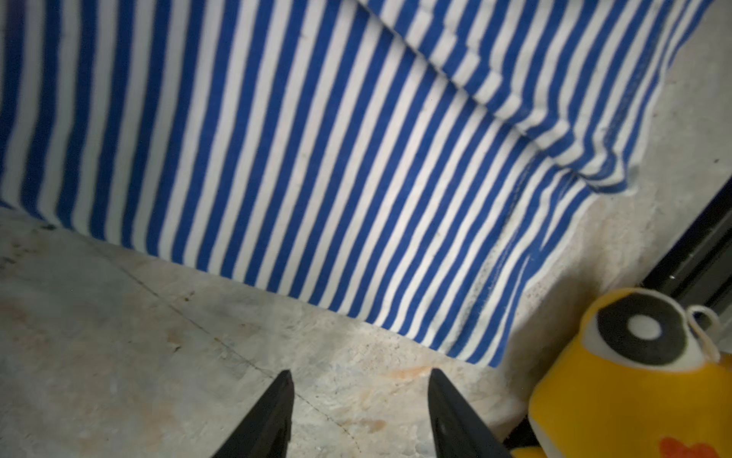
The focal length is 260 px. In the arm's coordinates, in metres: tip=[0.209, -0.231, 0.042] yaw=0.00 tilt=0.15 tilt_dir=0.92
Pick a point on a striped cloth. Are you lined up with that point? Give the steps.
Striped cloth: pixel (367, 158)
Spot straight below the gripper: (352, 314)
Error right in the image ≈ 0.006 m
Error up in the image ≈ 0.072 m
Image right, in the arm's axes = (cos(yaw), sin(yaw)) = (cos(0.00), sin(0.00)) = (1.000, 0.000)
Image up, in the arm's axes = (-sin(yaw), cos(yaw)) = (0.000, 1.000)
Move = error right × image right + error up × image up = 0.006 × (1.000, 0.000) + 0.072 × (0.000, 1.000) = (0.006, 0.072) m
New position = tip + move = (0.209, -0.231) + (0.006, 0.072) = (0.215, -0.159) m
Length of the move = √(0.006² + 0.072²) = 0.072 m
Lined up (within 0.02 m)? 0.072 ≥ 0.02, so no
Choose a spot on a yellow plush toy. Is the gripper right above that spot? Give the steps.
Yellow plush toy: pixel (631, 395)
Spot straight below the gripper: (352, 314)
Error right in the image ≈ 0.123 m
Error up in the image ≈ -0.023 m
Image right, in the arm's axes = (cos(yaw), sin(yaw)) = (cos(0.00), sin(0.00)) = (1.000, 0.000)
Image up, in the arm's axes = (-sin(yaw), cos(yaw)) = (0.000, 1.000)
Move = error right × image right + error up × image up = 0.123 × (1.000, 0.000) + (-0.023) × (0.000, 1.000) = (0.123, -0.023) m
New position = tip + move = (0.209, -0.231) + (0.123, -0.023) = (0.332, -0.254) m
Length of the move = √(0.123² + (-0.023)²) = 0.125 m
Lined up (within 0.02 m)? 0.125 ≥ 0.02, so no
